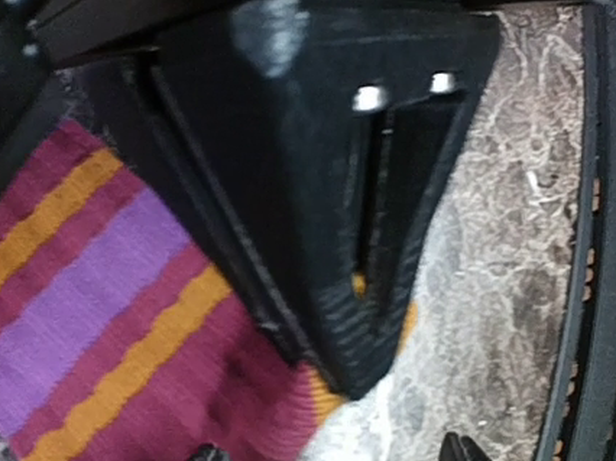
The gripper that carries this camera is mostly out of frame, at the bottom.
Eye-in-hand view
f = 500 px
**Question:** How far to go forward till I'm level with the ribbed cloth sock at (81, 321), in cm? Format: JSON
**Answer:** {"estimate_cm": 3.5}

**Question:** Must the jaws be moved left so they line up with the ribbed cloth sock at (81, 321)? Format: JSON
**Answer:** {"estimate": true}

